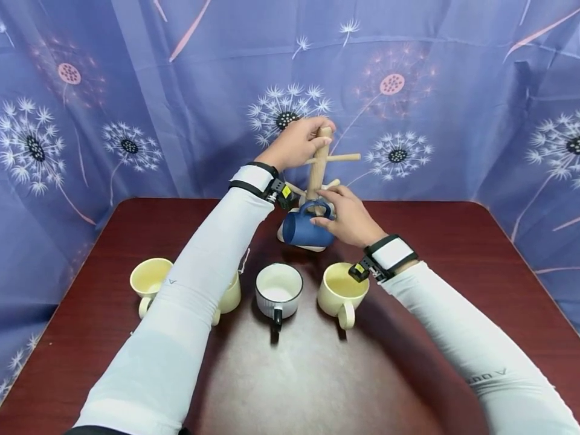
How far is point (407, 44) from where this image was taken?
503mm

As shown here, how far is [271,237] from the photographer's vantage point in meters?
0.683

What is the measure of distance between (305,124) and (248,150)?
23.4 cm

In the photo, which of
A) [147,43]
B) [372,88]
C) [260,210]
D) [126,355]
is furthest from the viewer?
[372,88]

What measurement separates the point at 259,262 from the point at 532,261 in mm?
600

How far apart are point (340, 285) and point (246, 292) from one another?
0.629ft

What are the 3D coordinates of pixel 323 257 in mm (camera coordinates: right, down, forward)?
(75, 102, 663)

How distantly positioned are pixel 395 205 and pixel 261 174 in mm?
599

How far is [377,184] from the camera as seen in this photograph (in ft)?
2.490

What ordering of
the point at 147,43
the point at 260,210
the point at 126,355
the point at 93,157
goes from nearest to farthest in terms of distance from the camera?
the point at 126,355
the point at 260,210
the point at 147,43
the point at 93,157

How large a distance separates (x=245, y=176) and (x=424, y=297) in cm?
31.0

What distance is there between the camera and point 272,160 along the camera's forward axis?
42.4 centimetres

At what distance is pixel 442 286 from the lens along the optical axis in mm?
410

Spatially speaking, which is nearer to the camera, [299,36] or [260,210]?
[260,210]

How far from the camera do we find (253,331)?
53.5 centimetres

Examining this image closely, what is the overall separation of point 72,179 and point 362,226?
1.945 ft

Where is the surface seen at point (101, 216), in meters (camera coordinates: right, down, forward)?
(-0.494, -0.003, 0.712)

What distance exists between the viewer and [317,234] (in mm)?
607

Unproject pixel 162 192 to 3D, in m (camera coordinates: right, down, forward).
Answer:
(-0.343, -0.075, 0.750)

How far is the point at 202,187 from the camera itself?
0.748m

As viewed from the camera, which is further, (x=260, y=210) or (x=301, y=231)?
(x=301, y=231)

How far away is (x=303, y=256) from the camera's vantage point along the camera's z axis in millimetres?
667
